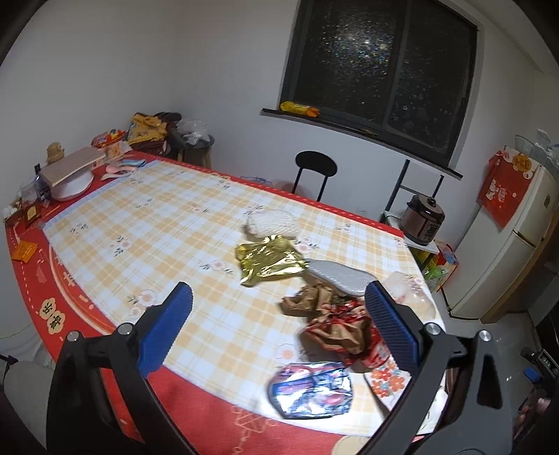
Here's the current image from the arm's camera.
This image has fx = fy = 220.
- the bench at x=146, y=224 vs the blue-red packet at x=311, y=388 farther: The bench.
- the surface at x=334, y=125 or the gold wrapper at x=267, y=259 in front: The gold wrapper at x=267, y=259.
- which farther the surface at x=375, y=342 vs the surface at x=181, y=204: The surface at x=181, y=204.
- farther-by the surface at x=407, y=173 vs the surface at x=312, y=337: 40.4 in.
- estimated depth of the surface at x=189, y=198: 24.4 in.
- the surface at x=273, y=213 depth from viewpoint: 20.7 in.
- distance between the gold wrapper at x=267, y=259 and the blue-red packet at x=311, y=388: 10.4 in.
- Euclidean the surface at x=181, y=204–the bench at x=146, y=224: 5.0 in.
